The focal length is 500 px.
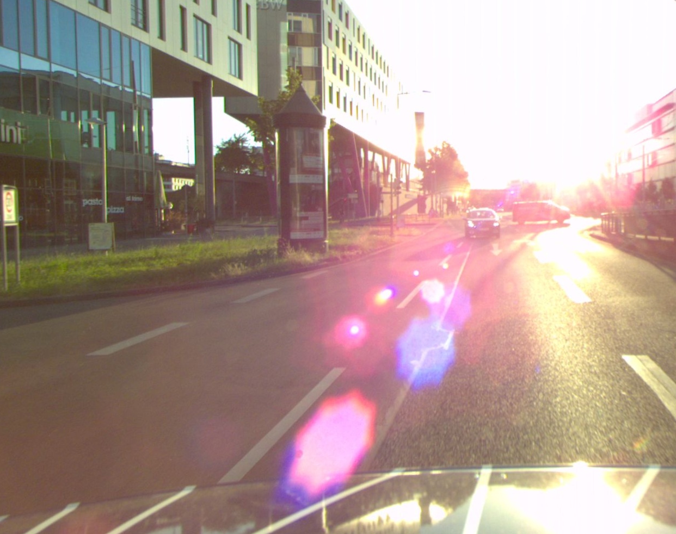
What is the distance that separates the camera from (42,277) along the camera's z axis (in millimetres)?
12890

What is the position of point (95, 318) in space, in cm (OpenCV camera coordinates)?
(-366, 77, 973)

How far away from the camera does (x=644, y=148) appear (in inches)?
2101

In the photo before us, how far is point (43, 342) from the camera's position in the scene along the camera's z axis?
8.28 metres

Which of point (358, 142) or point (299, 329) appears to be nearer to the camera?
point (299, 329)

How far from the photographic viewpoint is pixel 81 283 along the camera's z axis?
1213cm

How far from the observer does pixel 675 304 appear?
22.8ft

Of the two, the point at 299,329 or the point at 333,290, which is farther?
the point at 333,290

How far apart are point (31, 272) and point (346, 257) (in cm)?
741

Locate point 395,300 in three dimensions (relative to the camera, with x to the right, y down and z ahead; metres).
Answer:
(1.17, 0.63, 9.55)

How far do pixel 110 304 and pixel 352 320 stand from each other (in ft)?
16.5

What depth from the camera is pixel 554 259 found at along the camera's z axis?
13944 mm

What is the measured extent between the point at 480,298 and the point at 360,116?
2528 inches

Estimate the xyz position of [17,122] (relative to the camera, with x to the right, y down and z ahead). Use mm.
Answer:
(-11989, -5944, 23931)

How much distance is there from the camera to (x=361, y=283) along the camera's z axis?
466 inches

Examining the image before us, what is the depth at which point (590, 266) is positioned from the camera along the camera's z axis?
38.9 ft

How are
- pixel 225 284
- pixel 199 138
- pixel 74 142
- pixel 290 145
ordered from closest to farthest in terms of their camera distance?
pixel 225 284 → pixel 290 145 → pixel 74 142 → pixel 199 138

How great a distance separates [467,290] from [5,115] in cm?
2110

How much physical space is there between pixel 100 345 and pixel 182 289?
3.96 meters

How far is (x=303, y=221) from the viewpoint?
15972 millimetres

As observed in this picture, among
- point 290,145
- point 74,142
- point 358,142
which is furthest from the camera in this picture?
point 358,142

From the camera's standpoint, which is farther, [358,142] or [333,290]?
[358,142]

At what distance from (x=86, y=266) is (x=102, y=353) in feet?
27.8
